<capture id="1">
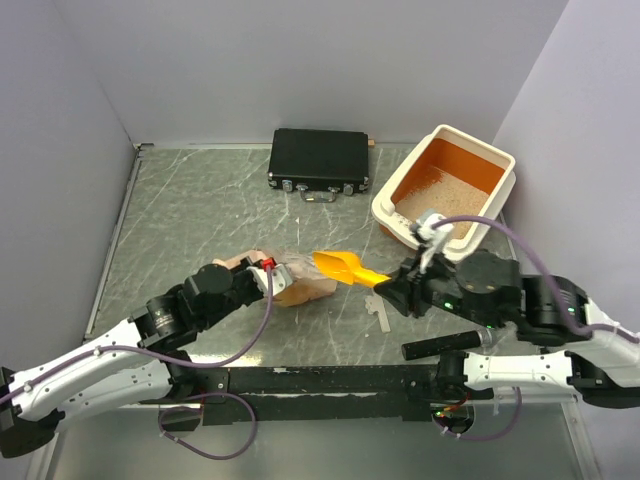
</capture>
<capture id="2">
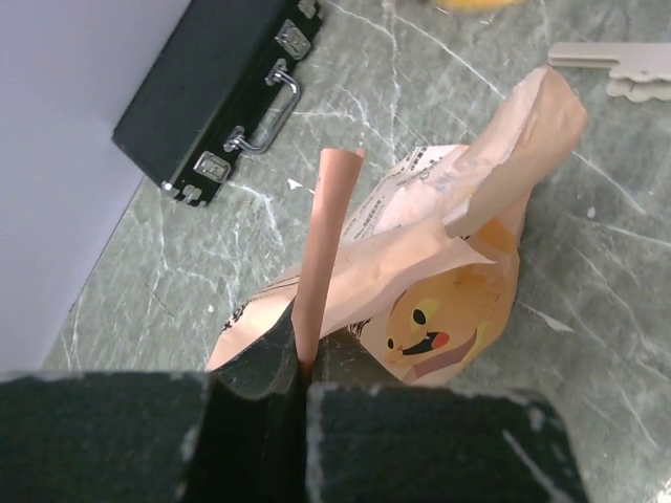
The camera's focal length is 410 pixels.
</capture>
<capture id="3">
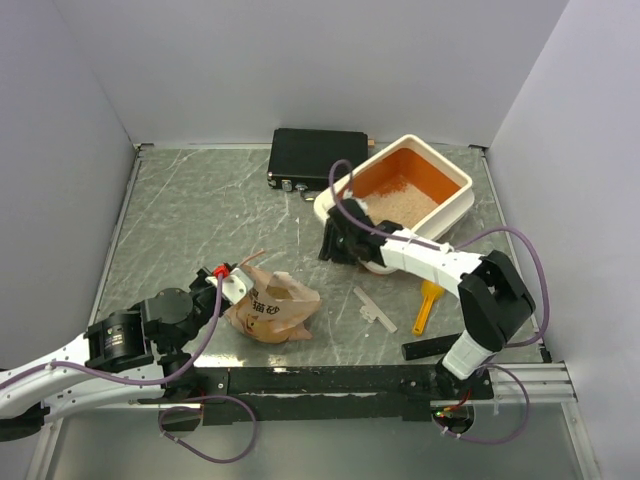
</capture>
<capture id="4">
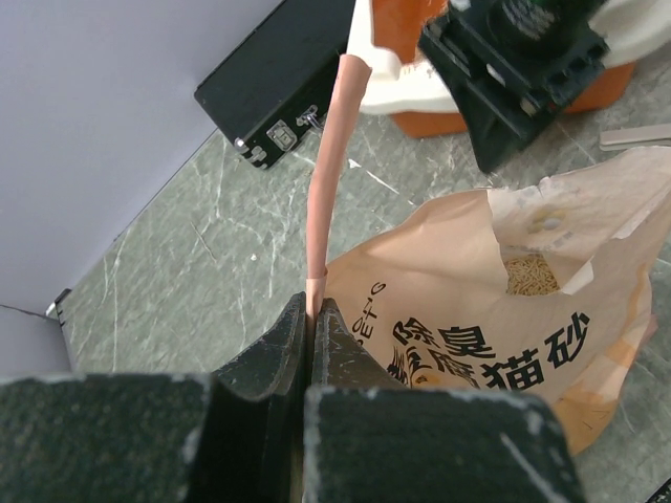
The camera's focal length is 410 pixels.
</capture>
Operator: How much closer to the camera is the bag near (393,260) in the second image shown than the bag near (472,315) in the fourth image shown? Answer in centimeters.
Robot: 5.2 centimetres
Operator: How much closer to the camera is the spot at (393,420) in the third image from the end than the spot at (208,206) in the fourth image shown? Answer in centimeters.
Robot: 59.9 centimetres
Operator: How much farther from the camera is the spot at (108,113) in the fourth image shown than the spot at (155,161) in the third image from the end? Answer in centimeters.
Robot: 9.4 centimetres
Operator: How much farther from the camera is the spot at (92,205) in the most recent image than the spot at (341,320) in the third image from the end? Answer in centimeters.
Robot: 57.5 centimetres
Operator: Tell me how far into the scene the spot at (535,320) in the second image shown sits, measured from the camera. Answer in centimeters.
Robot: about 30.7 centimetres
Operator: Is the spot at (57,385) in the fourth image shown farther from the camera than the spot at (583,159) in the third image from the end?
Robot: no
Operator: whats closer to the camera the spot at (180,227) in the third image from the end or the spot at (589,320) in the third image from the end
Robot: the spot at (589,320) in the third image from the end
